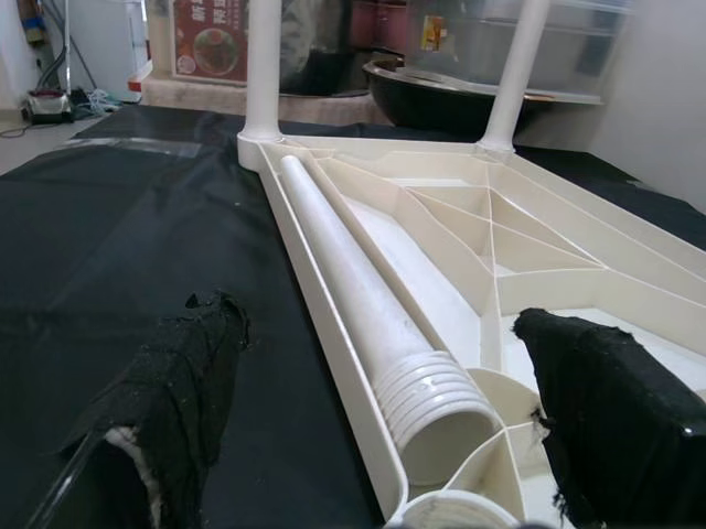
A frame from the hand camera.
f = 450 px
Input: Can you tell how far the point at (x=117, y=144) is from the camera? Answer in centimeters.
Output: 53.5 centimeters
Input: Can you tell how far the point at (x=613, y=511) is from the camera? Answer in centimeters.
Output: 7.1 centimeters
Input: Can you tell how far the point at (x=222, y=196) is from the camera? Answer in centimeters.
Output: 43.8 centimeters
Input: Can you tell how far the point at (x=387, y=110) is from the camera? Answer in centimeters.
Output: 82.4 centimeters
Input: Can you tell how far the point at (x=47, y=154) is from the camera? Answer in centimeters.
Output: 48.2 centimeters
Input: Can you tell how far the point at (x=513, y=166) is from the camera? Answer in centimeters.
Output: 57.2 centimeters
